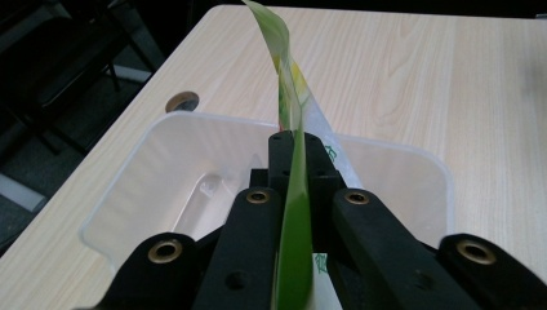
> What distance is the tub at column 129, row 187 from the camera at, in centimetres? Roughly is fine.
Roughly 23 centimetres from the viewpoint.
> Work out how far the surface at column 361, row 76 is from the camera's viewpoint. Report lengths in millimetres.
Close to 365 millimetres.
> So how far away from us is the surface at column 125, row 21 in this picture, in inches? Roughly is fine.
I'd say 72 inches.
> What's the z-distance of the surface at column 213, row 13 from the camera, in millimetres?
Roughly 517 millimetres.
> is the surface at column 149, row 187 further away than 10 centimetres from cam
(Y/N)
Y
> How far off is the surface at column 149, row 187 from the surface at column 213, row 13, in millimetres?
Roughly 394 millimetres in a straight line.
